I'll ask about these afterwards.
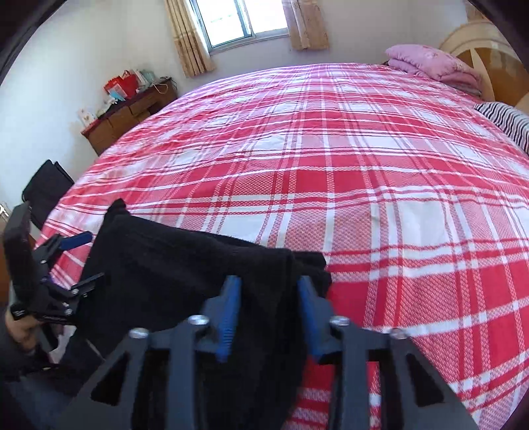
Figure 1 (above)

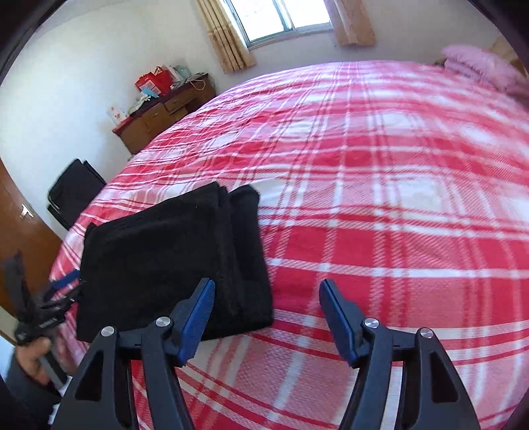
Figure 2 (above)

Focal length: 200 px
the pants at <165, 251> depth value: 162 millimetres
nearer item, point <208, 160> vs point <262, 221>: Point <262, 221>
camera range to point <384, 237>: 134 millimetres
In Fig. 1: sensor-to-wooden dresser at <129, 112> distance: 1486 millimetres
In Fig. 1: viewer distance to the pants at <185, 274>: 132 millimetres
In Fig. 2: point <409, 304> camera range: 96 millimetres
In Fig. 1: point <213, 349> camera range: 60 millimetres
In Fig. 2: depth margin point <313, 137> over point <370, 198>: 107 millimetres
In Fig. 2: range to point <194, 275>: 143 millimetres
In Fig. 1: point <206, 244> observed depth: 139 millimetres
